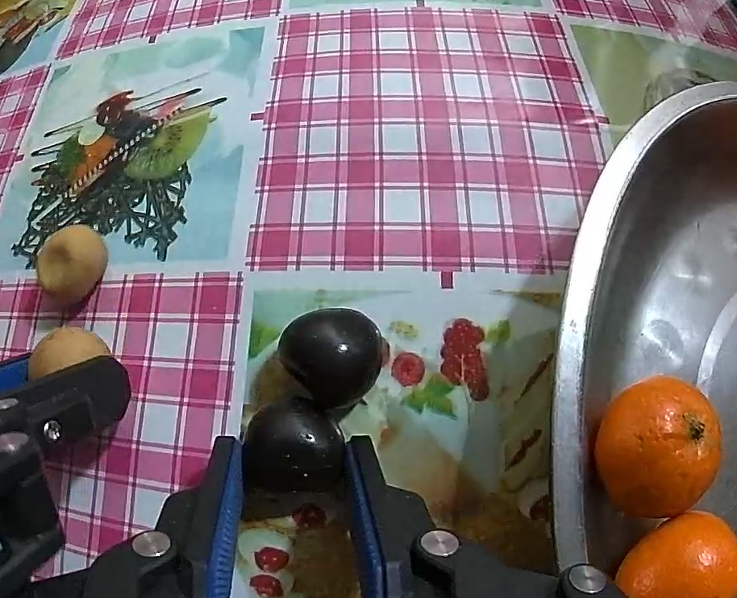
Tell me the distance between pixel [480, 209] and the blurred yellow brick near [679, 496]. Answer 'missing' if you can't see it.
missing
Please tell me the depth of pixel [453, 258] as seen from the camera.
146 millimeters.
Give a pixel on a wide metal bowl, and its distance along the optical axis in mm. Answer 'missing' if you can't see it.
[693, 270], 140 millimeters
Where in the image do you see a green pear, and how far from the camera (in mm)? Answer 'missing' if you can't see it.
missing
